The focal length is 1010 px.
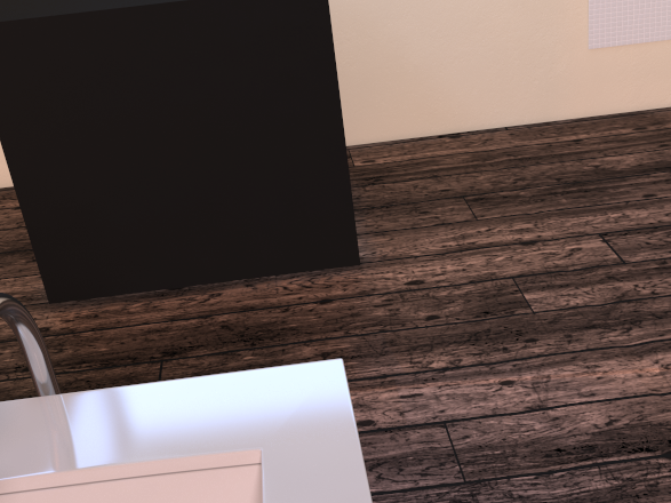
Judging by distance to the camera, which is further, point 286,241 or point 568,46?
point 568,46

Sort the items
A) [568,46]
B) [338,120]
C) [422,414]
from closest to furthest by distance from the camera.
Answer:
[422,414]
[338,120]
[568,46]

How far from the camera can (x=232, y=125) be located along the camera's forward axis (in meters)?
2.61

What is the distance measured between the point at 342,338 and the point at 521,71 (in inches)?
68.0

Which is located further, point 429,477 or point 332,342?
point 332,342

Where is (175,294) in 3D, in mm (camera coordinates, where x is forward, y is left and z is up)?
(2772, 438, -118)

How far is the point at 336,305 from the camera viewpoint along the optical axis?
8.56ft

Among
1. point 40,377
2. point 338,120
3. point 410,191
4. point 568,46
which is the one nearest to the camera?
point 40,377

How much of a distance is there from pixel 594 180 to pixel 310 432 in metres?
2.53

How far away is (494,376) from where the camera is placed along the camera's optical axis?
2218 mm

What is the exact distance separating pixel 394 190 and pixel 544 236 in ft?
2.07

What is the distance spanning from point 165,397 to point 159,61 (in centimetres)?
168

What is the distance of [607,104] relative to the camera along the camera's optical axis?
3856 millimetres

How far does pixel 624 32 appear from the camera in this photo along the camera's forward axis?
12.3ft

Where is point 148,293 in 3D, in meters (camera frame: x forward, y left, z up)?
(2.80, 0.52, -0.12)

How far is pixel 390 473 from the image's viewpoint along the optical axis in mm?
1938

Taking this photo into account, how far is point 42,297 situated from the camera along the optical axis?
2.84 meters

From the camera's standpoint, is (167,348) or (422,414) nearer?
(422,414)

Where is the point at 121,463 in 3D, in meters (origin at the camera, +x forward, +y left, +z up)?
(0.89, 0.19, -0.19)

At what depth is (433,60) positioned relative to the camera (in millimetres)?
3723

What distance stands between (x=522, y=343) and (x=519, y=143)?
1473mm

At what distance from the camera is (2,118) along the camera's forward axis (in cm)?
254

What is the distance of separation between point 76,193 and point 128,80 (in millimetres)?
340
